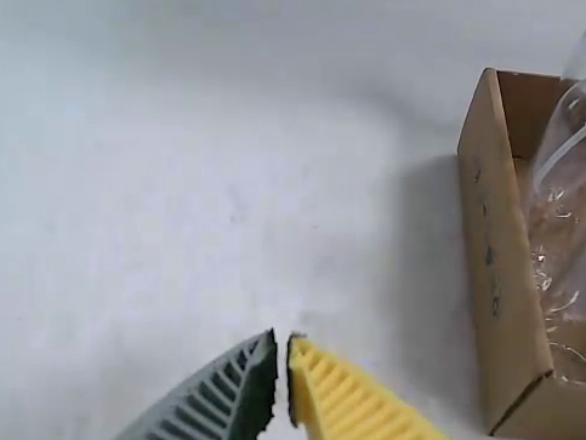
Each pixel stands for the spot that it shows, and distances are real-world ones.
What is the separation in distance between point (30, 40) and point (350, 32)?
208 mm

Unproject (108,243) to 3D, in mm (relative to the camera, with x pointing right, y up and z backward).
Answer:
(-85, -11, -259)

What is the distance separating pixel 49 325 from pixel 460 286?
0.596ft

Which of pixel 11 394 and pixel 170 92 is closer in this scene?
pixel 11 394

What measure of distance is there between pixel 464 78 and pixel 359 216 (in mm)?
141

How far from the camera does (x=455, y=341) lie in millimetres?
237

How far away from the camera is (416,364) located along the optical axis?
0.754 feet

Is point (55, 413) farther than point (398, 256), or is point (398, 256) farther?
point (398, 256)

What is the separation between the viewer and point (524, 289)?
0.638ft

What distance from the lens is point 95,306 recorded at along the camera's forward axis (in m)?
0.243

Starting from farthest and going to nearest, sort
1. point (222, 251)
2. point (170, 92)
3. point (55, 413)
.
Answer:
1. point (170, 92)
2. point (222, 251)
3. point (55, 413)

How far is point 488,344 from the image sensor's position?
0.226 meters

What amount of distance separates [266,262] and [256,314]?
2.6 cm

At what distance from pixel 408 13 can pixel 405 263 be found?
22.4 centimetres

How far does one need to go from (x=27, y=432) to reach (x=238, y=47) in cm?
25.8

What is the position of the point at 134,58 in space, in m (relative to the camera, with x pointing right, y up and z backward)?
(-0.099, 0.101, -0.352)

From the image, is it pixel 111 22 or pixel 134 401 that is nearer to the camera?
pixel 134 401

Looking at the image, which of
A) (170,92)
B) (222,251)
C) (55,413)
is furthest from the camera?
(170,92)

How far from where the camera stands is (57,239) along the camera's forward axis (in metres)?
0.261

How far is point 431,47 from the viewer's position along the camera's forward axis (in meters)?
0.374

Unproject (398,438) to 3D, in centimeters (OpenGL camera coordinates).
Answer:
(1.9, -4.0, -9.9)

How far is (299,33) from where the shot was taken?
1.250 feet

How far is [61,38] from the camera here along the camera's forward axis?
1.196 ft
